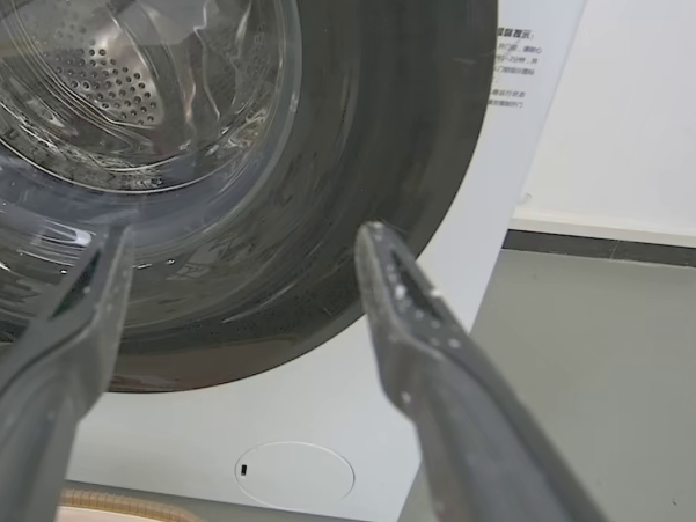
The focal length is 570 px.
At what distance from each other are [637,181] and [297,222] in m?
0.746

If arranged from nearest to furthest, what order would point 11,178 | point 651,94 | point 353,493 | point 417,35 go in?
point 417,35 < point 11,178 < point 353,493 < point 651,94

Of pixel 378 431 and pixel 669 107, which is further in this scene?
pixel 669 107

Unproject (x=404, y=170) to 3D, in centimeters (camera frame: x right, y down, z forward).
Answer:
(3.0, -5.0, 32.5)

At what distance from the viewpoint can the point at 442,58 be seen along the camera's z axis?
0.293 m

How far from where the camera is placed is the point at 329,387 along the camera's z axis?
0.488 metres

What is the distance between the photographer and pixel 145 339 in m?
0.394

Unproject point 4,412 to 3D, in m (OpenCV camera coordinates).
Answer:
(-0.045, 0.021, 0.071)

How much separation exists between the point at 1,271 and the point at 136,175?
0.399 ft

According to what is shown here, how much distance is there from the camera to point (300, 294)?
1.219 ft

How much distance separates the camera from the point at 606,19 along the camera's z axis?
0.792 metres

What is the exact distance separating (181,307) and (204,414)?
163 mm

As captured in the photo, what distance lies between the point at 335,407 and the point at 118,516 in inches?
7.63

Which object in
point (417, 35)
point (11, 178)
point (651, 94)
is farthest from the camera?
point (651, 94)

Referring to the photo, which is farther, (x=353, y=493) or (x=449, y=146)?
(x=353, y=493)

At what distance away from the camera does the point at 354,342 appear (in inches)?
17.83

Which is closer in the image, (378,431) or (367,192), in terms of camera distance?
(367,192)

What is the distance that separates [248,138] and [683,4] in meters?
0.689

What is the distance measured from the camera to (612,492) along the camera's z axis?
27.08 inches

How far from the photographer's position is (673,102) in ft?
2.836

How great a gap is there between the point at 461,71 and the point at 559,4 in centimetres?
7.3

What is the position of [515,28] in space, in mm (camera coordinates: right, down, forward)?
(90, -127, 322)

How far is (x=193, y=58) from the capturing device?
1.207ft
